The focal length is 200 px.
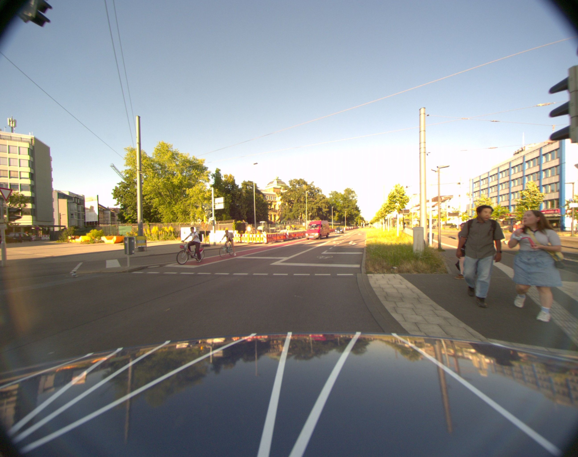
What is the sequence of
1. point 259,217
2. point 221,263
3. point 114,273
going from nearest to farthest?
point 114,273 → point 221,263 → point 259,217

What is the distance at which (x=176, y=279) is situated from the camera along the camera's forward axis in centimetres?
697

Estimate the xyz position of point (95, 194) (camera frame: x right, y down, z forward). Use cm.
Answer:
(-4127, -759, 4296)

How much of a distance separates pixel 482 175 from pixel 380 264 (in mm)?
87312

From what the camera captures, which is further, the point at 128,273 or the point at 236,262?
the point at 236,262

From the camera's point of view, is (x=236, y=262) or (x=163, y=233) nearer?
(x=236, y=262)

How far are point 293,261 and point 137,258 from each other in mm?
11042

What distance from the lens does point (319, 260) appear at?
1004 centimetres

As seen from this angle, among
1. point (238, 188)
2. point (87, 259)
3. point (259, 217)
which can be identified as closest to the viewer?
point (87, 259)

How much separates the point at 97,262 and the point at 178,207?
35.7 m

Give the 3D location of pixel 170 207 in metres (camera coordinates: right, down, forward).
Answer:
(-27.28, -5.24, 46.32)

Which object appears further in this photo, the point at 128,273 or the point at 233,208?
the point at 233,208

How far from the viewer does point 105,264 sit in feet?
37.2

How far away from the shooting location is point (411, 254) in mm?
8010

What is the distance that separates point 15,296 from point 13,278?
14.1 ft

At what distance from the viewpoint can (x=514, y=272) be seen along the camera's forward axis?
3368mm

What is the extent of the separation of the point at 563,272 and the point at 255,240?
2498 cm

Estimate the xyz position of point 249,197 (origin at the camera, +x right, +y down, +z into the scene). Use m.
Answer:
(-13.79, -11.42, 69.21)

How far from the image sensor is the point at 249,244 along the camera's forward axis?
21.9 metres

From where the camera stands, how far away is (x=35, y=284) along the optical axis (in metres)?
6.85

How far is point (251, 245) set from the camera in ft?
72.8

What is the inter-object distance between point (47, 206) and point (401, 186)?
301 ft

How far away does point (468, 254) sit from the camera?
3.89m
